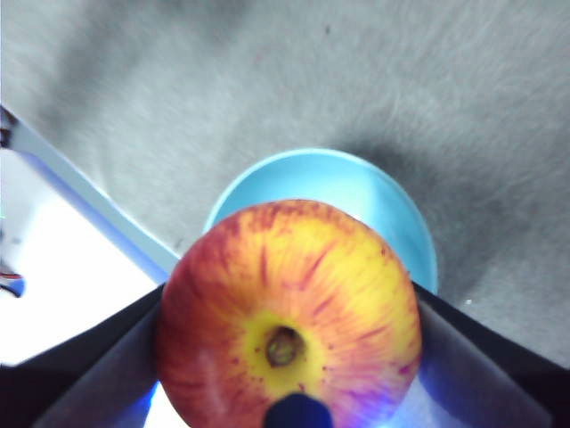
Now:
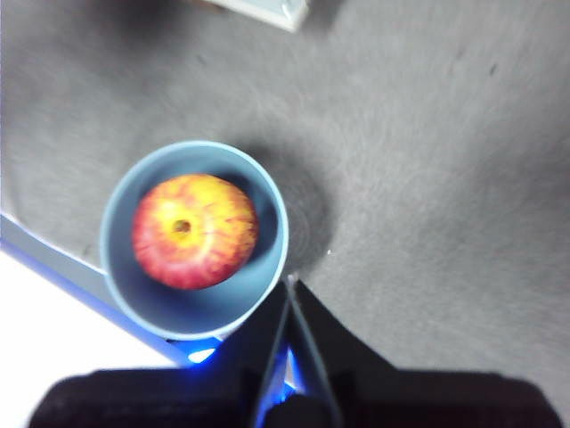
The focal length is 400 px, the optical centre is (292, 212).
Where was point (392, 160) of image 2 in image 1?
out of view
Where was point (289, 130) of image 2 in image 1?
[434, 135]
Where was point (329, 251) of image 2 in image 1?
[468, 301]
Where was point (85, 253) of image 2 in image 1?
[177, 246]
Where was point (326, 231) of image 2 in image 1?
[467, 274]
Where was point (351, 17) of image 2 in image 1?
out of view
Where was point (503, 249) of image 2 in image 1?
out of view
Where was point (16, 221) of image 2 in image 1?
[108, 197]
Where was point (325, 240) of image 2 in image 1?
[466, 285]
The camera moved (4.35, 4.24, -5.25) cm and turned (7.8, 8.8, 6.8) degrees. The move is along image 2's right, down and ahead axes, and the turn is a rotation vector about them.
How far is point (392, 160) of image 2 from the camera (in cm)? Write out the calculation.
Match in image 1: out of view, so can't triangulate
Depth by eye: about 28.2 cm
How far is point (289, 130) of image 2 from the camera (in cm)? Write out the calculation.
Match in image 1: (434, 135)
Lens distortion: small
With the camera's turn undone = (434, 135) rotated by (-7.8, -8.8, -6.8) degrees = (360, 181)
Shift in x = 360 - 289 = 71 px
Pixels from centre = 360 - 292 = 68 px
Depth = (focal length * move right - pixels from centre * move ahead) / shift = (400 * 4.35 - 68 * (-5.25)) / 71 = (1740 - (-357)) / 71 = 2097 / 71 = 29.5 cm
